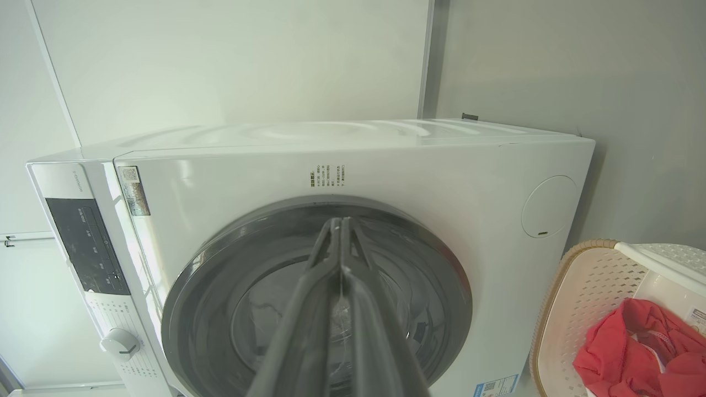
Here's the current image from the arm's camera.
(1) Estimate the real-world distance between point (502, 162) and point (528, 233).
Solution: About 138 millimetres.
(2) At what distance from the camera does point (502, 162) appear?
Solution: Its depth is about 390 millimetres.
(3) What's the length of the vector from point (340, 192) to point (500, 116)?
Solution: They're about 492 millimetres apart.
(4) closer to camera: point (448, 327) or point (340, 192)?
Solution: The closer one is point (340, 192).
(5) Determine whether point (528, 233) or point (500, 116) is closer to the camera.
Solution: Point (528, 233), I think.
